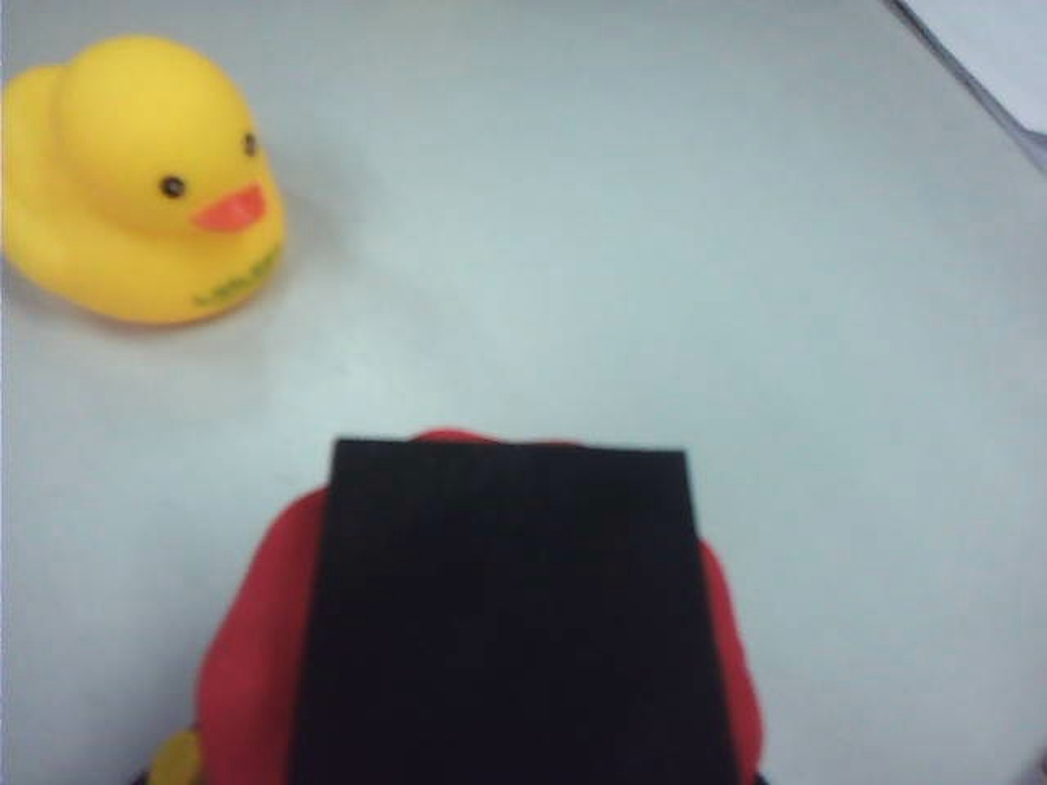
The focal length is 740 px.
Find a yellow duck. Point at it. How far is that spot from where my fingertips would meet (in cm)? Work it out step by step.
Where the fingertips would meet: at (464, 692), depth ≈ 9.5 cm
Yellow duck: at (143, 211), depth ≈ 10.7 cm
Ahead = object depth - fingertip depth = 10.7 - 9.5 = 1.2 cm
Right of the fingertips ≈ -4.7 cm
Down from the fingertips ≈ -6.4 cm
Straight-line distance = sqrt(ahead^2 + right^2 + down^2) = sqrt(1.2^2 + (-4.7)^2 + (-6.4)^2) = 8.0 cm
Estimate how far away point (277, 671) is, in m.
0.065
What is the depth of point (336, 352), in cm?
12.8
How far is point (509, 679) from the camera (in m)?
0.060
